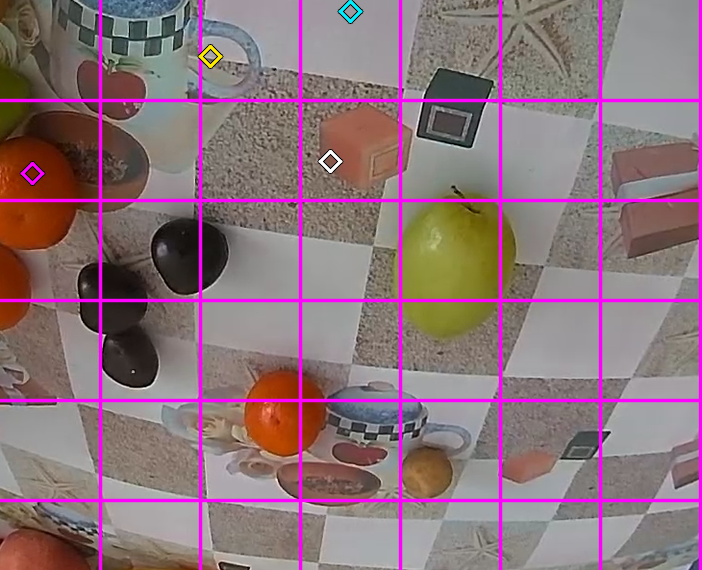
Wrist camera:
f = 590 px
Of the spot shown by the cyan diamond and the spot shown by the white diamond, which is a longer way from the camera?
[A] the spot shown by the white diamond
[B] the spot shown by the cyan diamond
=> [A] the spot shown by the white diamond
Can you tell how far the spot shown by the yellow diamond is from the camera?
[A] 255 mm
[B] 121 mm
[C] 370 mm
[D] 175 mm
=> [D] 175 mm
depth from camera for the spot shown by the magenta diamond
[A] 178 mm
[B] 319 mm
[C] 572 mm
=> [A] 178 mm
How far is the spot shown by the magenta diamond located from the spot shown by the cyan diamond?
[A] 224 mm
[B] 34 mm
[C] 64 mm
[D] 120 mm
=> [D] 120 mm
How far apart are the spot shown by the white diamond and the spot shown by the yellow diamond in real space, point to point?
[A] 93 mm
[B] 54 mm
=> [B] 54 mm
